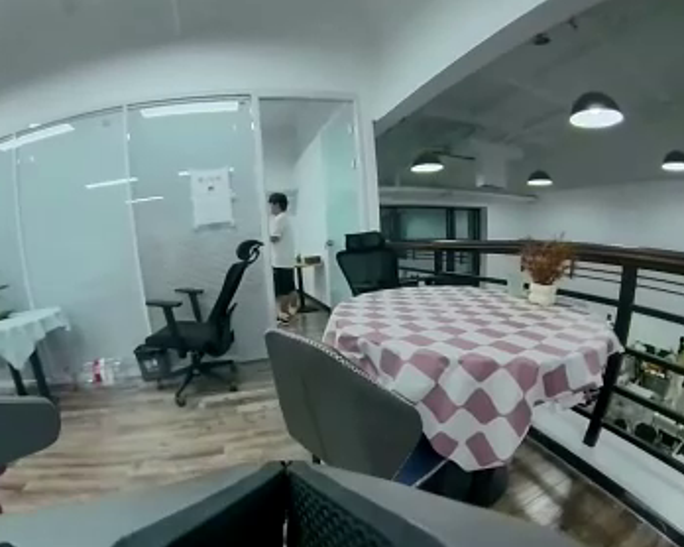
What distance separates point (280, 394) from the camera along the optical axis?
757 mm

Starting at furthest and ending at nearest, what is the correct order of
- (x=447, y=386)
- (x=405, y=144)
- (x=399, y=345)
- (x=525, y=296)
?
1. (x=405, y=144)
2. (x=525, y=296)
3. (x=399, y=345)
4. (x=447, y=386)

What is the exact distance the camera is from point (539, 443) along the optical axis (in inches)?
50.09

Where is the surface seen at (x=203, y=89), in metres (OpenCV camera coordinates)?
(-1.125, -1.634, 2.236)

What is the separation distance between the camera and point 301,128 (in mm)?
3320

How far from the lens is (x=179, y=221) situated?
222.2cm

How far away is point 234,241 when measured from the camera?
2409 millimetres

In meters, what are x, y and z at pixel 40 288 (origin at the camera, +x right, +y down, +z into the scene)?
(-2.547, 0.038, 1.773)

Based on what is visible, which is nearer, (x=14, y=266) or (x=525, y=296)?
(x=525, y=296)

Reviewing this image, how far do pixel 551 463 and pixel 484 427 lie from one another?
95.4 centimetres

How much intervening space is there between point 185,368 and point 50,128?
245.0 cm

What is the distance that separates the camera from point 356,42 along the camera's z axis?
2.701 m

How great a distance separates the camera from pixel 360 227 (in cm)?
287.2

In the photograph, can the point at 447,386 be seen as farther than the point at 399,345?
No

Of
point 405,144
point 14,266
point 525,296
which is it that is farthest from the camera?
point 405,144

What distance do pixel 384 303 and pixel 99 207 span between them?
2.371m

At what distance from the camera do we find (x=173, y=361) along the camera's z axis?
7.316 ft

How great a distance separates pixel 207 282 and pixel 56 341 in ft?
4.928

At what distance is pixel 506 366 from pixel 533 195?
24.518 ft

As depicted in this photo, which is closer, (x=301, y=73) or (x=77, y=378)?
(x=77, y=378)

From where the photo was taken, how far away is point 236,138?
237.4 cm

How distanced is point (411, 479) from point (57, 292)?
2864mm

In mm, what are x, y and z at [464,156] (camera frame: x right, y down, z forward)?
(2310, -2191, 5433)
